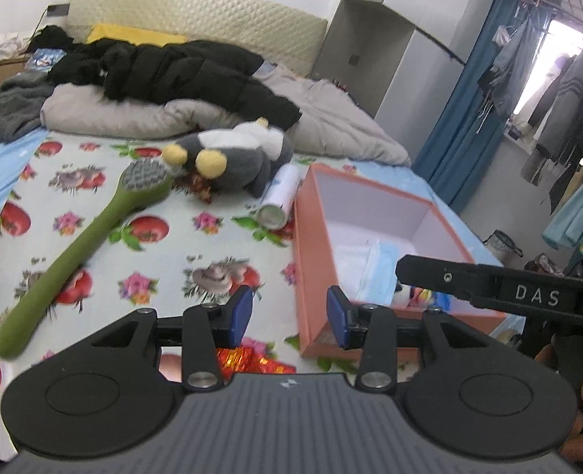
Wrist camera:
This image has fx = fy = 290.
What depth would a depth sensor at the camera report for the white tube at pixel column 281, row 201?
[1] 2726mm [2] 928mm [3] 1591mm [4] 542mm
4
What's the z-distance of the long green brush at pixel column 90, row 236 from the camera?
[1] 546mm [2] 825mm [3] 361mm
3
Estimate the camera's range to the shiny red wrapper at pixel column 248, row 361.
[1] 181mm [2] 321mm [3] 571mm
2
